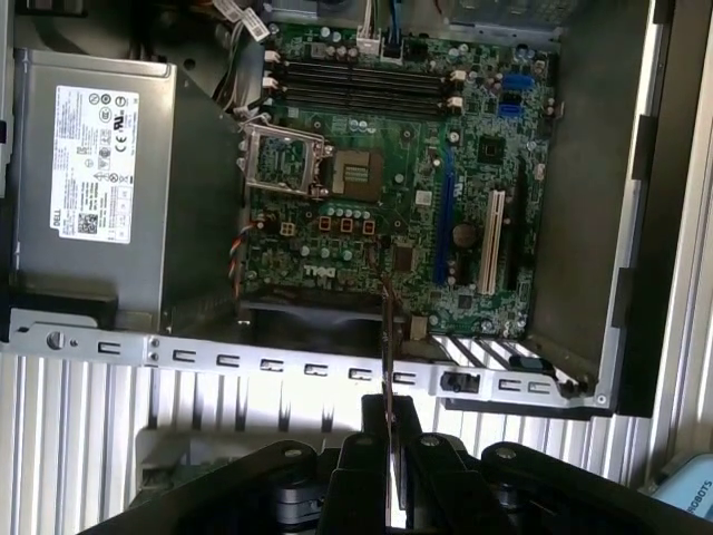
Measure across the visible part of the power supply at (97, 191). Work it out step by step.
Actual size ≈ 15.1 cm
Edge pixels: (12, 187), (239, 198)
Size in pixels = sqrt((239 - 12)^2 + (198 - 187)^2) = 227 px
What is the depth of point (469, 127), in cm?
36.6
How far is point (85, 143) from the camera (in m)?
0.226
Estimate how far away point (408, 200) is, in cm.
37.0
